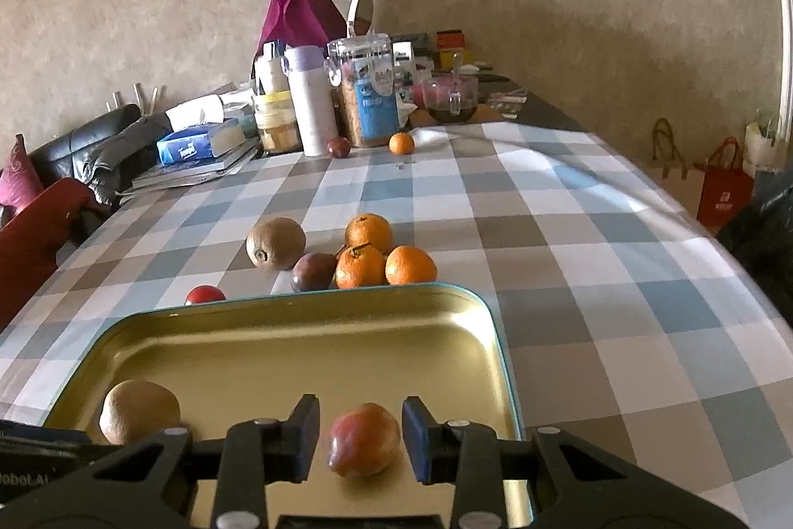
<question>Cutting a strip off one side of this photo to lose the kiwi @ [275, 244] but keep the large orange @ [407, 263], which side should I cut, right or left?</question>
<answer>left</answer>
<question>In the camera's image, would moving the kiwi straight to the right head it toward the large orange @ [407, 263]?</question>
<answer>yes</answer>
